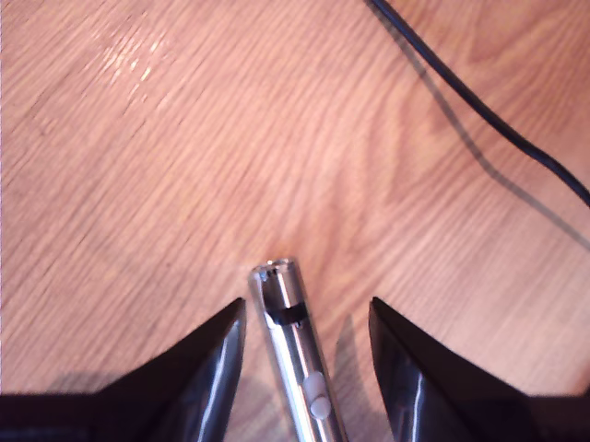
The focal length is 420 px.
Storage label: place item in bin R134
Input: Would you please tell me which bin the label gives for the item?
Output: The label gives bin R134.
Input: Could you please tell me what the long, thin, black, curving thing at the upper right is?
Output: It is a black cable.
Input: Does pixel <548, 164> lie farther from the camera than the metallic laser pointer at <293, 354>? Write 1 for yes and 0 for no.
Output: 1
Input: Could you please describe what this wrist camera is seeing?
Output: The camera looks down at a surface with a light brown wood grain. A shiny, silver, rod-shaped object lies between two dark gripper fingers at the bottom of the view. A thin black cable curves across the upper right and casts a shadow.
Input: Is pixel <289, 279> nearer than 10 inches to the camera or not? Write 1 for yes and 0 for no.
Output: 1
